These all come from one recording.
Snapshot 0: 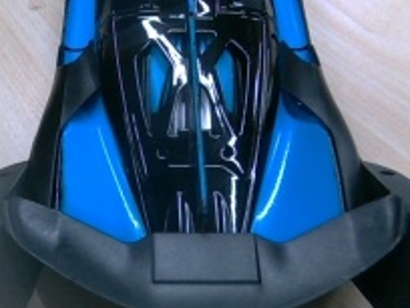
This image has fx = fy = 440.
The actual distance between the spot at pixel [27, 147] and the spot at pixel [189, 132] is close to six centimetres.
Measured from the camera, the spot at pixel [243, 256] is six centimetres away.
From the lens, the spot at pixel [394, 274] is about eight centimetres away.
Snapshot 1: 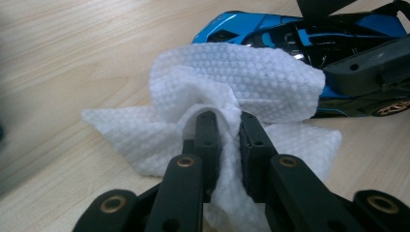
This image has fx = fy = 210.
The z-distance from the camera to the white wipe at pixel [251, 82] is nine centimetres.
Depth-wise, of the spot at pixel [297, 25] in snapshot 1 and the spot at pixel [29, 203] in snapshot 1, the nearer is the spot at pixel [29, 203] in snapshot 1.
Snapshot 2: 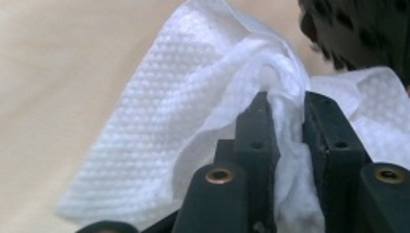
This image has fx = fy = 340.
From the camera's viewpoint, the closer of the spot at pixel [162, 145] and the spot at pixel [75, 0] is the spot at pixel [162, 145].
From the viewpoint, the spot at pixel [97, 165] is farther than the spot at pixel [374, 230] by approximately seven centimetres.
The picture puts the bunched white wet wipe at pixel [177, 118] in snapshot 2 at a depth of thirteen centimetres.
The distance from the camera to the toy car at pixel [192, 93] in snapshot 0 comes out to eight centimetres.
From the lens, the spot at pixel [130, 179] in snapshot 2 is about thirteen centimetres away.
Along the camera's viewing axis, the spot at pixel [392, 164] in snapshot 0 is twelve centimetres out.
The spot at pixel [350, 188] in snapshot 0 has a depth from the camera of eight centimetres.
